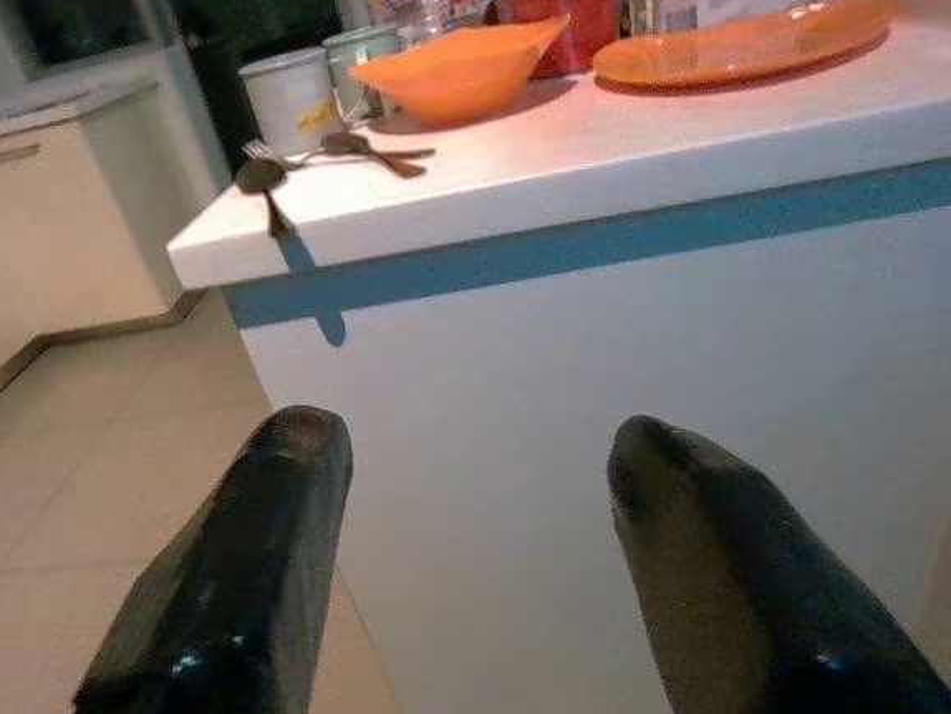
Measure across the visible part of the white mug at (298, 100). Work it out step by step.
True size ≈ 7.1 cm
Edges: (254, 112), (329, 92)
Size in pixels = sqrt((329 - 254)^2 + (112 - 92)^2) = 78 px
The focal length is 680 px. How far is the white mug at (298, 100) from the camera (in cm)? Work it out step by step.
Distance from the camera = focal length * true size / size in pixels = 680 * 7.1 / 78 = 61.9 cm
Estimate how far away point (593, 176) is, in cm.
40.2
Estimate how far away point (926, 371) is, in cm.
47.3
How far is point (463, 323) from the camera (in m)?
0.483
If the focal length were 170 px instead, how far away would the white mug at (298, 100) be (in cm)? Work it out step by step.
Distance from the camera = focal length * true size / size in pixels = 170 * 7.1 / 78 = 15.5 cm
